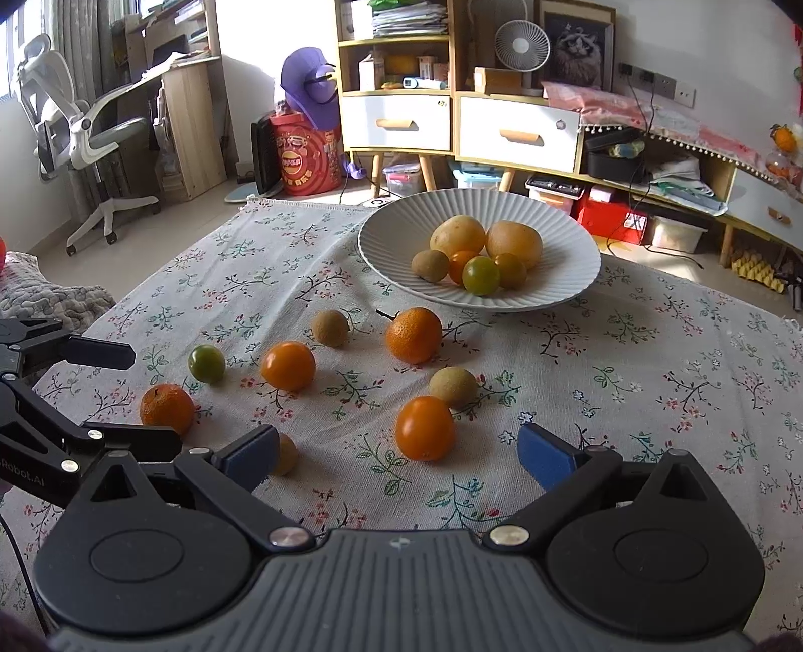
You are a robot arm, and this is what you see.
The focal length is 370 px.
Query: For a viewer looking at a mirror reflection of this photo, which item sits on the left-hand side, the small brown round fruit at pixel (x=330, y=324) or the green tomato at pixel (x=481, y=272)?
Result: The green tomato.
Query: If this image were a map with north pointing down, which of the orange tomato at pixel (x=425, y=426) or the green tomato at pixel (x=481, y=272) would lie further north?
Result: The orange tomato.
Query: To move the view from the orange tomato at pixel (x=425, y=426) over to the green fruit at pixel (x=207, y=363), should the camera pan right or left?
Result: Left.
